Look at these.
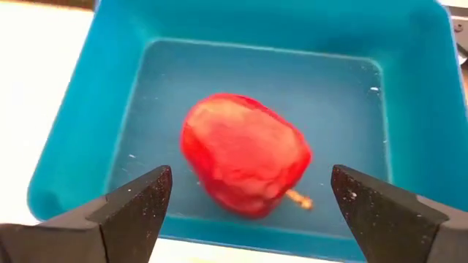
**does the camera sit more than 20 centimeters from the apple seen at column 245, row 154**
No.

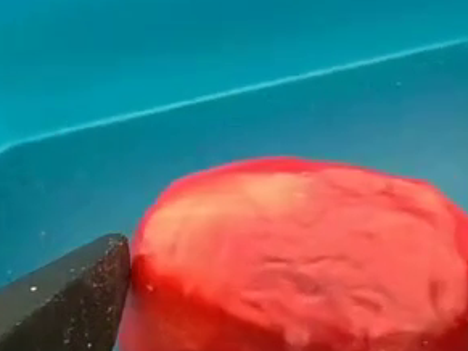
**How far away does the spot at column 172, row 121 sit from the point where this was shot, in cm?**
Depth: 21.9 centimeters.

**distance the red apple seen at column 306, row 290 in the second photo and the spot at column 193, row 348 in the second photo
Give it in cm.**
Estimated: 2.4 centimeters.

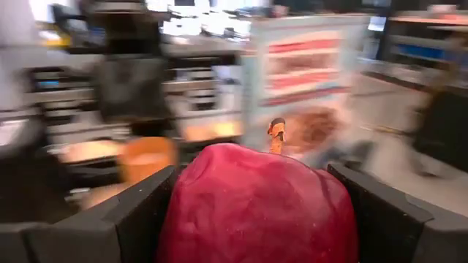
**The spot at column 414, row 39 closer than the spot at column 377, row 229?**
No.

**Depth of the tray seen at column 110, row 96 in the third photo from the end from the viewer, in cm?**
The tray seen at column 110, row 96 in the third photo from the end sits about 20.9 centimeters away.

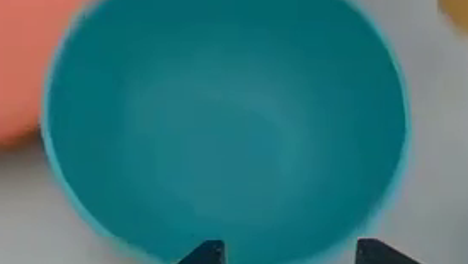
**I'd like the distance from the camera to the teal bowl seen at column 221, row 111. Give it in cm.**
Roughly 28.3 centimeters from the viewpoint.

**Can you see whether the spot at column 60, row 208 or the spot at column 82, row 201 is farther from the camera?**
My answer is the spot at column 60, row 208.

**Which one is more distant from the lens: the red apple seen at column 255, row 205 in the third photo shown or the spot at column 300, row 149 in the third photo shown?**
It would be the spot at column 300, row 149 in the third photo shown.

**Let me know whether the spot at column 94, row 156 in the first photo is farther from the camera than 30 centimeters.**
No.

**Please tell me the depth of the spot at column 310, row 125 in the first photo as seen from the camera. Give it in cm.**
It's roughly 21.6 centimeters from the lens.

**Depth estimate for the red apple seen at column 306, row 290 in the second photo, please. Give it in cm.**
9.5 centimeters from the camera.

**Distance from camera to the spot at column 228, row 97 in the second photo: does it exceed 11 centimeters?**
Yes.

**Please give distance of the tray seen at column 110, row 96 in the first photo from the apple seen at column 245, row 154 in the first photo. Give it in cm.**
roughly 14.1 centimeters

